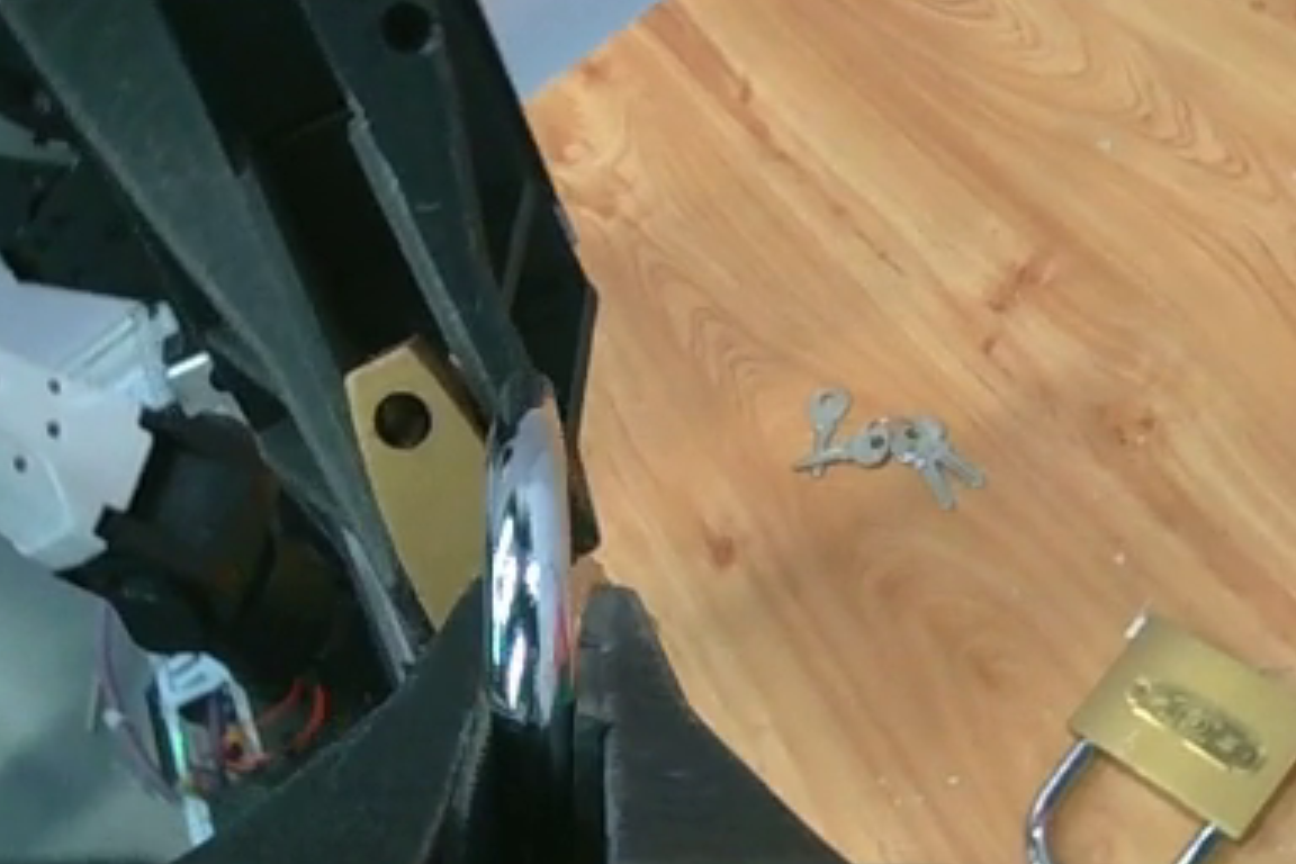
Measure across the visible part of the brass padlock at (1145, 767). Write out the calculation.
Physical span ~ 6.3 cm
Endpoints: (1071, 719), (1243, 832)
Apparent span = sqrt((1243 - 1071)**2 + (832 - 719)**2) = 206 px
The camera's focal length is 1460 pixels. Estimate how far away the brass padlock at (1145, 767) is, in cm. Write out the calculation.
Distance from the camera = focal length * physical span / apparent span = 1460 * 6.3 / 206 = 44.7 cm
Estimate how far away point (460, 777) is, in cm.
9.3
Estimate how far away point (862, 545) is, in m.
0.59
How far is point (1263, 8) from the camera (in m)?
0.64
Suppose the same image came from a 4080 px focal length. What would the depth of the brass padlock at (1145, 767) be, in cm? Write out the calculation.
Distance from the camera = focal length * physical span / apparent span = 4080 * 6.3 / 206 = 124.8 cm
